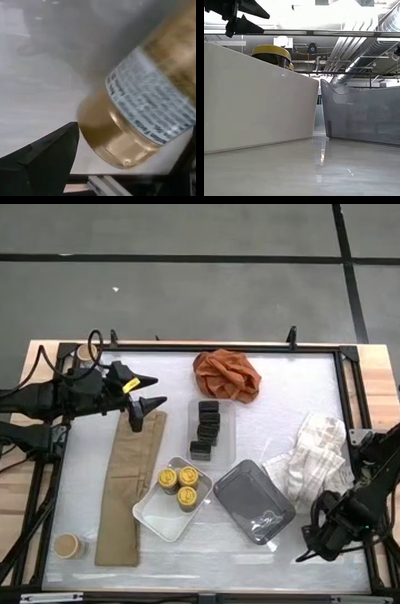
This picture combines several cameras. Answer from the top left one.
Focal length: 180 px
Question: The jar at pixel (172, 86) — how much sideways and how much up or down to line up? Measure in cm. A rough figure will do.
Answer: 1 centimetre to the right, 3 centimetres up.

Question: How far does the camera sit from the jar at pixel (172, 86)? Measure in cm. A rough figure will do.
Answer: About 8 centimetres.

